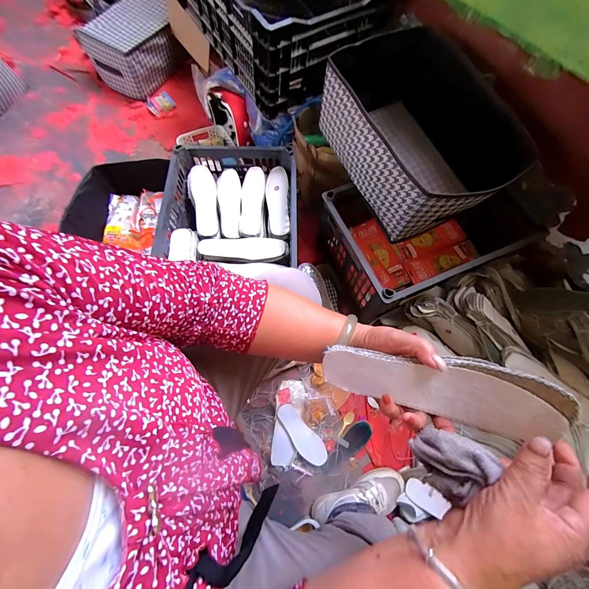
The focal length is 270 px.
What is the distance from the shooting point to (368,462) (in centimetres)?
74.6

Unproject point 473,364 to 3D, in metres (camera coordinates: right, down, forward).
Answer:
(0.168, 0.066, 0.256)

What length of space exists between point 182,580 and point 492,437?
0.966 feet

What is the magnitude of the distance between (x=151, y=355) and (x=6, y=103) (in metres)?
1.968

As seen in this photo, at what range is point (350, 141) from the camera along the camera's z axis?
0.636 meters

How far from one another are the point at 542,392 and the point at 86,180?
1.208m

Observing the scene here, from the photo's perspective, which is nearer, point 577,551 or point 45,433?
point 45,433

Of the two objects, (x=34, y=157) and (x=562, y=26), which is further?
(x=34, y=157)

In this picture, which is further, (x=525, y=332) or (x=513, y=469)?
(x=525, y=332)

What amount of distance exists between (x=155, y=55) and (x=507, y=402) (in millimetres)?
1769

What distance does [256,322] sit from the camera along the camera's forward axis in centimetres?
32.8

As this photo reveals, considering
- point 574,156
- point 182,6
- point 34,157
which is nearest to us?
point 574,156

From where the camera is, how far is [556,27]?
55.4cm

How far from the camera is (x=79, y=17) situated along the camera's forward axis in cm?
173.4

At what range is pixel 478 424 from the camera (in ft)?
0.896

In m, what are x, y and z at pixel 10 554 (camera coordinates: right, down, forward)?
(-0.134, 0.123, 0.128)

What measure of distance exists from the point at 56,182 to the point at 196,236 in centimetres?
84.2

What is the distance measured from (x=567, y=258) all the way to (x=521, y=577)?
0.862 m

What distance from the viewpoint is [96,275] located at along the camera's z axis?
8.46 inches

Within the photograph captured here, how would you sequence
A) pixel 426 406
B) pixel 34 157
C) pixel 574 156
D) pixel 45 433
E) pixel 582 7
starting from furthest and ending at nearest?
pixel 34 157 > pixel 574 156 > pixel 582 7 > pixel 426 406 > pixel 45 433

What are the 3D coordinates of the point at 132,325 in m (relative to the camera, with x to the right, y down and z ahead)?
(-0.149, 0.028, 0.250)

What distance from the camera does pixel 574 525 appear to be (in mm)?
196

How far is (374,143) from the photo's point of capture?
57.2cm
